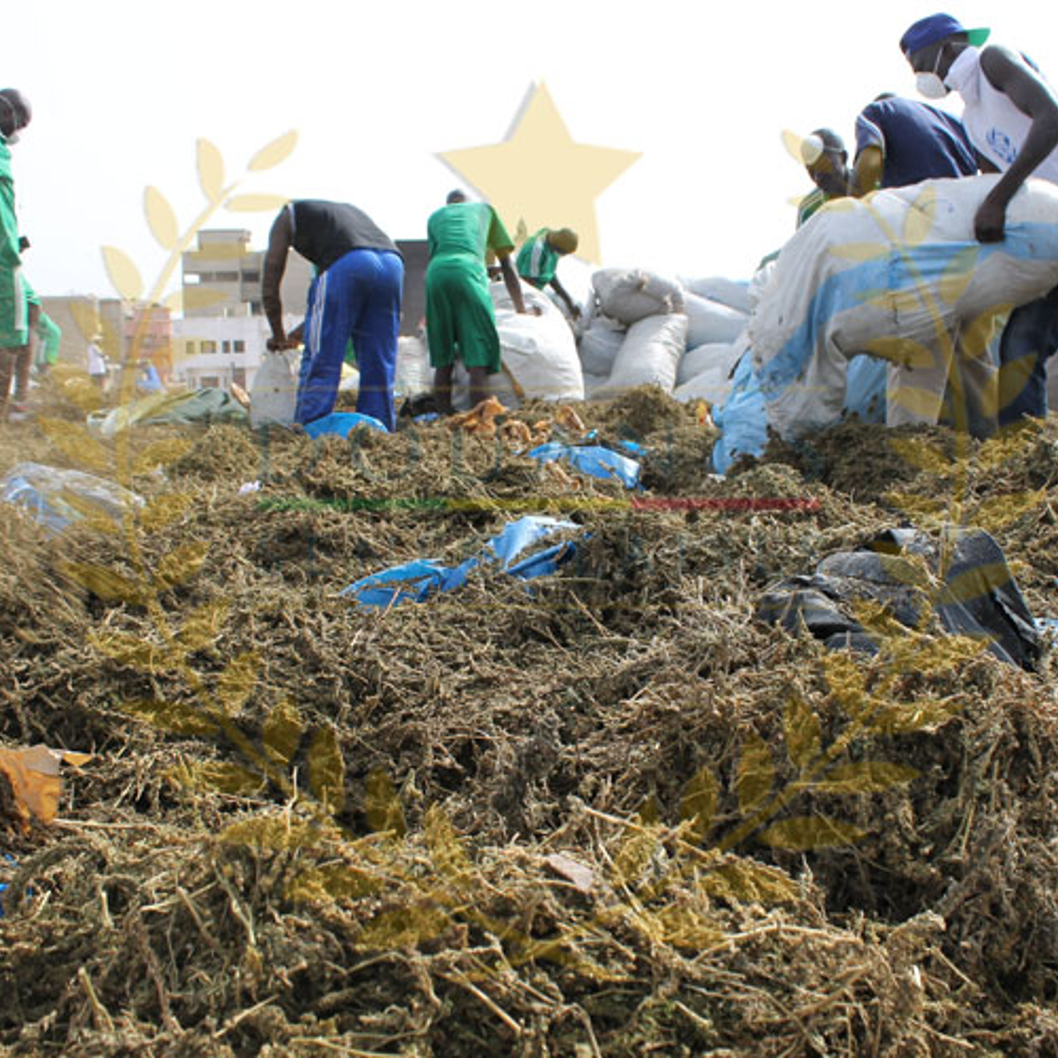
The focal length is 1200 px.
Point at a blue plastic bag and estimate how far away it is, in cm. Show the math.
Position in the image: (458, 576)
Opposite edges: (341, 593), (576, 527)
Size in the image = √((576 − 341)² + (593 − 527)²) = 244 px
Physical size ≈ 63.5 cm
Distance from the camera = focal length × physical size ÷ size in the image = 1200 × 63.5 ÷ 244 = 312.3 cm
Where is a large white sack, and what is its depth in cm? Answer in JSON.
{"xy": [902, 286], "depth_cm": 412.6}
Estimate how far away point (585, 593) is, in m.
2.963
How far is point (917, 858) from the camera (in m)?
2.086
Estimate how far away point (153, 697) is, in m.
2.628
